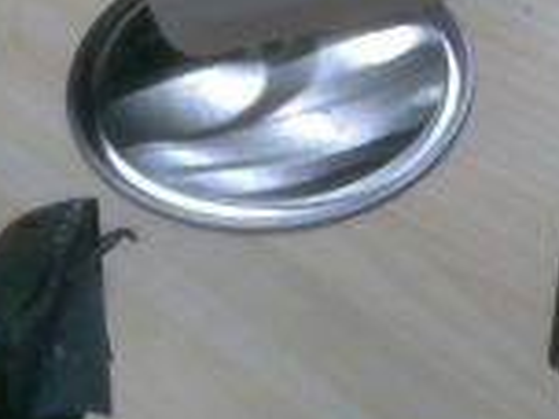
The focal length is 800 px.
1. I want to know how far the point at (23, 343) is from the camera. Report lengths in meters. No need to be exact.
roughly 0.07 m
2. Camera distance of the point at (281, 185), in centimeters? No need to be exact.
roughly 26 cm
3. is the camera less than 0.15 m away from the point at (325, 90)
no
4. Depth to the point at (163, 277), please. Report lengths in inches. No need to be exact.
roughly 10 in
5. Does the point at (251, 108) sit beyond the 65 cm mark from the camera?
no
